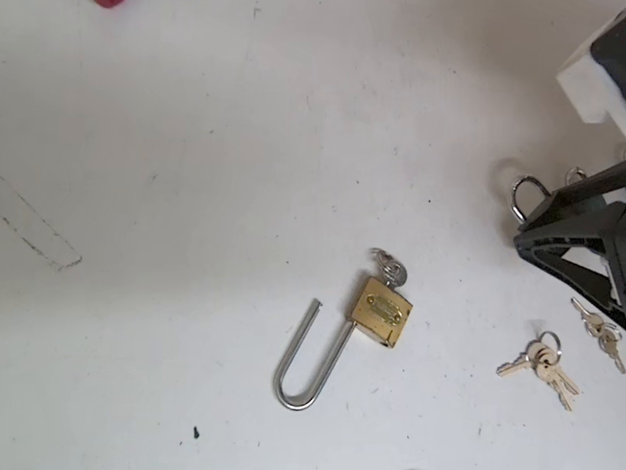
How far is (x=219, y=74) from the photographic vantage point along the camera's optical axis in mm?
290

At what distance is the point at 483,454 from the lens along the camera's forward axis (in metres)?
0.298

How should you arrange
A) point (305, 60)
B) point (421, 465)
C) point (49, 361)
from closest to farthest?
point (49, 361) → point (421, 465) → point (305, 60)

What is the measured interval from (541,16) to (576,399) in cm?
24.9

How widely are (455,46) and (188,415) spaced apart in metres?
0.265

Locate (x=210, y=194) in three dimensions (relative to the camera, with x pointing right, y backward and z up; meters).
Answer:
(-0.052, -0.277, 0.019)

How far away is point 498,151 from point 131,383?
25.4 cm

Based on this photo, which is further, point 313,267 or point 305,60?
point 305,60

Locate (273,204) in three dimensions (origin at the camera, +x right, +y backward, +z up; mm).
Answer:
(-20, -286, 15)

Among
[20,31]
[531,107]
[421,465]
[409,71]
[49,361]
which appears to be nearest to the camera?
[49,361]

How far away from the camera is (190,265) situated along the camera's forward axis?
0.875 ft

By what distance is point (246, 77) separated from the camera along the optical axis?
29.5 cm

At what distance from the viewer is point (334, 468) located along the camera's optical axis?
10.65 inches

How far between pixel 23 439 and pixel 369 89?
246 millimetres

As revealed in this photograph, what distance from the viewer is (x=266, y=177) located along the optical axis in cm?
28.8

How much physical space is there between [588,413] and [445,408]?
107 mm

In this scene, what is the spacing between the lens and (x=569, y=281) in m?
0.300

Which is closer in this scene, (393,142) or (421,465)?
(421,465)

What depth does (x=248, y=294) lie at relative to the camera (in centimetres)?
27.3

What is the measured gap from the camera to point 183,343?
0.259 m

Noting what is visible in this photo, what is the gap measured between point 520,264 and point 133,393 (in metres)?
0.238

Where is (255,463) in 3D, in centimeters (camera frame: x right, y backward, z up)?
(-2.8, -25.9, -10.6)

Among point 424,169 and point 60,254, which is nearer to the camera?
point 60,254
